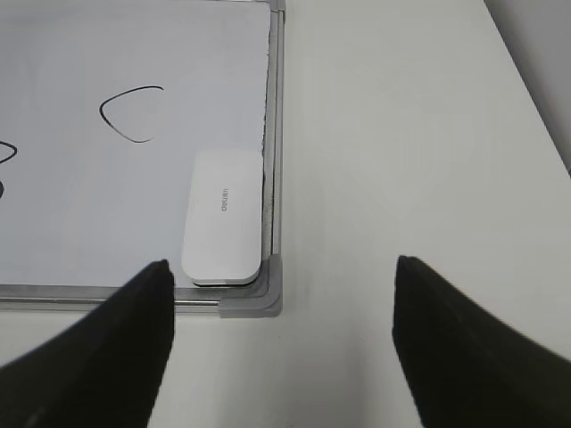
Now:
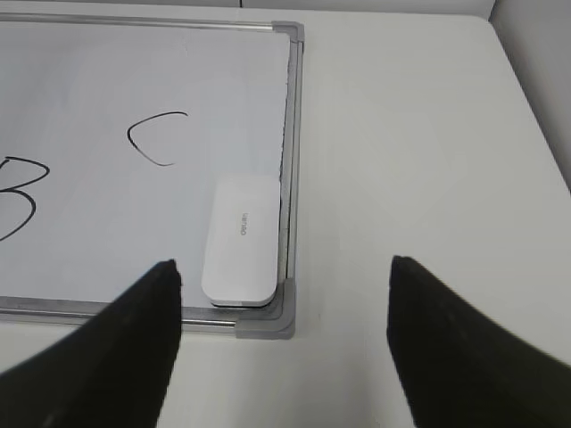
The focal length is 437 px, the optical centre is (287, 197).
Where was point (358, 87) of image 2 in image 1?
[342, 57]
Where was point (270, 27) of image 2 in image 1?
out of view
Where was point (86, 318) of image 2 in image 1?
[61, 304]
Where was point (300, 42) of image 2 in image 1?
[281, 11]
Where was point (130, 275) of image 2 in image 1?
[106, 257]
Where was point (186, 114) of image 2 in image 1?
[161, 88]
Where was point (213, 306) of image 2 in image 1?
[195, 285]
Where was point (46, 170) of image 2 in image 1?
[14, 151]
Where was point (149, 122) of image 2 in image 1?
[122, 98]
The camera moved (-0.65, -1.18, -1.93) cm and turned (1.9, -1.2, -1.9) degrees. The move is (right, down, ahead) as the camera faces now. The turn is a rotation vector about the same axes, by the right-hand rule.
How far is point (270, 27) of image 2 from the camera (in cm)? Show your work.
Match in image 1: out of view, so can't triangulate
Depth ≈ 62.6 cm
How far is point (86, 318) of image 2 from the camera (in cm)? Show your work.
Match in image 1: (61, 304)
Lens distortion: small
With the camera's turn undone = (61, 304) rotated by (-1.9, 1.2, 1.9) degrees = (67, 311)
Shift in x = 67 - 86 = -19 px
Pixels from centre = 67 - 287 = -220 px
Depth = (focal length * move right - pixels from centre * move ahead) / shift = (437 * (-0.65) - (-220) * (-1.93)) / (-19) = (-284.05 - 424.6) / (-19) = -708.65 / (-19) = 37.3 cm
